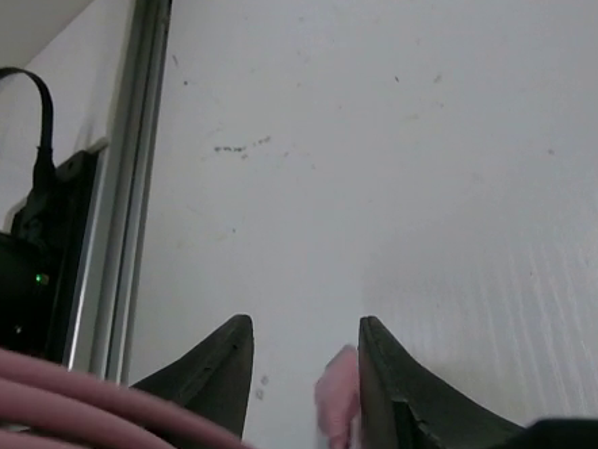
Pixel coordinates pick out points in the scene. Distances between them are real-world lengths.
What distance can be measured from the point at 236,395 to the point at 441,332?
0.223 ft

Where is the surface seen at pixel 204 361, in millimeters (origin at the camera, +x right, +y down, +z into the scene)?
(-19, 27, 105)

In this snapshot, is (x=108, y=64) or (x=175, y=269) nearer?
(x=175, y=269)

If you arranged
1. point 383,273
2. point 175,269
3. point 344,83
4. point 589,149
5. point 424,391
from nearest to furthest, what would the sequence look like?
point 424,391 < point 589,149 < point 383,273 < point 344,83 < point 175,269

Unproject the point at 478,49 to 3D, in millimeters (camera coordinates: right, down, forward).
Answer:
(65, -64, 194)

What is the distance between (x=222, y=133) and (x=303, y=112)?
2.20 inches

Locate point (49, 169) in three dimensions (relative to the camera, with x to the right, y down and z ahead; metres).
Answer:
(-0.166, -0.036, 0.362)

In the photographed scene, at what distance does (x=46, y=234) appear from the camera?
1.104 ft

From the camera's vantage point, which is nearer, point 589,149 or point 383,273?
point 589,149

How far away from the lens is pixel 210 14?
35.0 centimetres

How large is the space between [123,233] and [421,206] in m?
0.20

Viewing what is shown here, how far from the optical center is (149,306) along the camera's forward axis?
25.8 cm

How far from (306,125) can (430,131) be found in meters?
0.07

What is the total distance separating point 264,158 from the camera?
0.25 metres

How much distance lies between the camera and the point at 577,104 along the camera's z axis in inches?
6.27

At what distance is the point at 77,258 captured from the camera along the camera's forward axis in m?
0.31

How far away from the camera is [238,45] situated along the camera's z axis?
30.9 centimetres

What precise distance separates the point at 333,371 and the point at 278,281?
0.05 meters

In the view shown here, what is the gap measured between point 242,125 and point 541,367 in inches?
7.38

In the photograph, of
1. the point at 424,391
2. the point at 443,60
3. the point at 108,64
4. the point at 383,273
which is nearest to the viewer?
the point at 424,391

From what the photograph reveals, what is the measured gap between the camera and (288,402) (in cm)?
18.1

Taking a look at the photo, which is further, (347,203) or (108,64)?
(108,64)

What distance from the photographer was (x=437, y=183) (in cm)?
18.0
